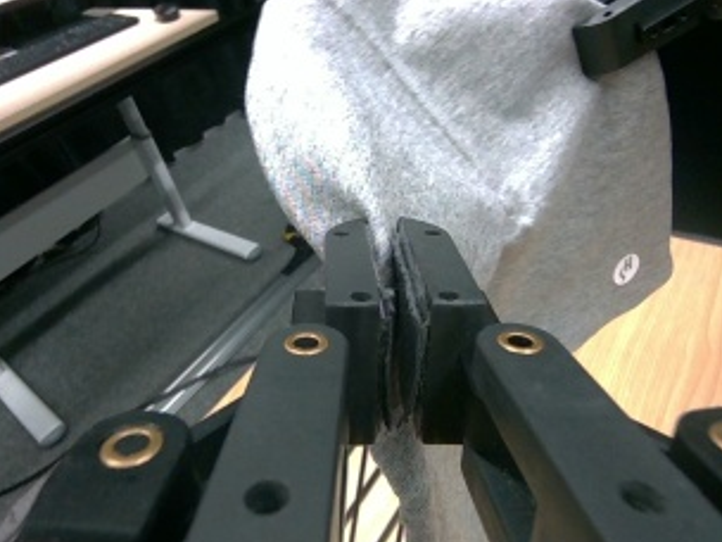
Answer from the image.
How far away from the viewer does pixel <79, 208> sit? 153.6 cm
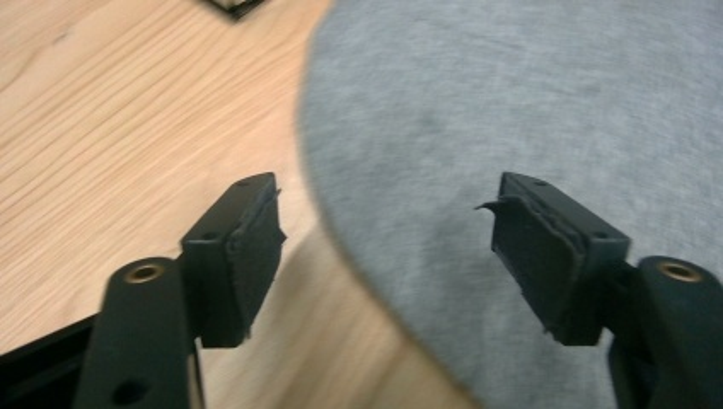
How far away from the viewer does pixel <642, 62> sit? 15.3 cm
